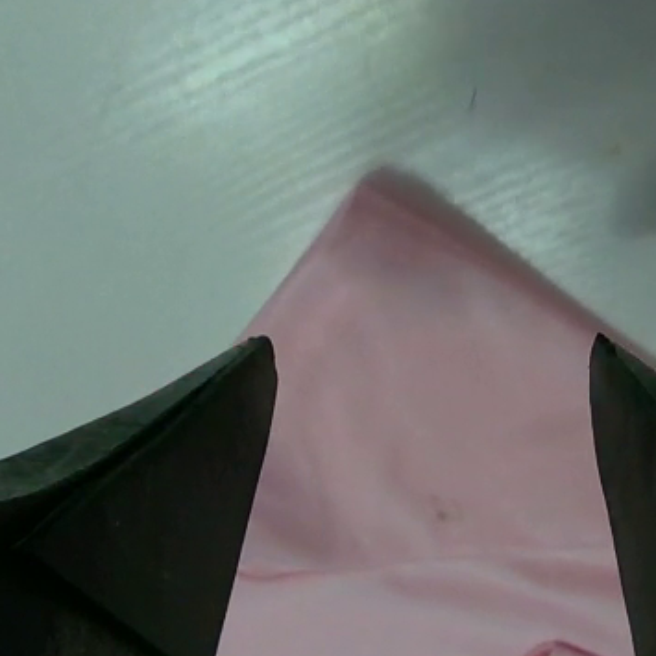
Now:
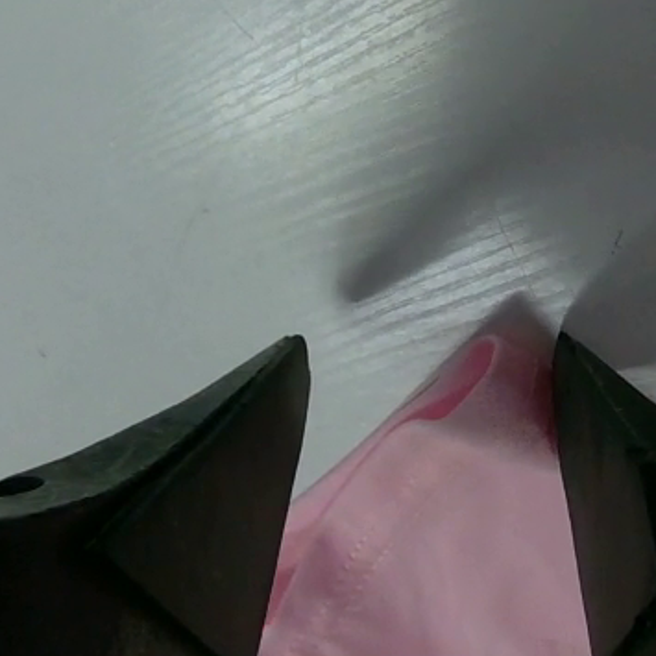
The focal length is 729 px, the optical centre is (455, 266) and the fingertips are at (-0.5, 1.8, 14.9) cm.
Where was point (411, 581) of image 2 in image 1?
[306, 445]
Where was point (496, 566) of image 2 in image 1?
[382, 425]
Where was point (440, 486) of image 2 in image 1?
[327, 348]
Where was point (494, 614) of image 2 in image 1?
[384, 472]
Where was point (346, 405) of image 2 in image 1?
[242, 268]
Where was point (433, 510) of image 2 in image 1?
[322, 373]
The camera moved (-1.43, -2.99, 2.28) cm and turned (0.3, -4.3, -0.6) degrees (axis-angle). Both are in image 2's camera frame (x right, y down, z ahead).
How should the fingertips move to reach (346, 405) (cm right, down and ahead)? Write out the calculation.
Same point in image 1: (242, 268)
Lens distortion: small
With the camera's turn undone = (242, 268) rotated by (-0.3, 4.3, 0.6) degrees = (300, 270)
Parallax in y = 270 - 405 = -135 px
Pixels from centre = 270 - 266 = 4 px
Depth = (focal length * move down - pixels from centre * move ahead) / parallax = (729 * (-2.99) - 4 * 2.28) / (-135) = (-2179.71 - 9.12) / (-135) = -2188.83 / (-135) = 16.2 cm
Right of the camera = (x - centre x) * depth / focal length = (346 - 455) * 16.2 / 729 = -2.4 cm
Down from the camera = (y - centre y) * depth / focal length = (405 - 266) * 16.2 / 729 = 3.1 cm
Offset = (right, down, depth) - fingertips = (-2.4, 3.1, 16.2) - (-0.5, 1.8, 14.9) = (-1.9, 1.3, 1.3) cm
Between the fingers? maybe
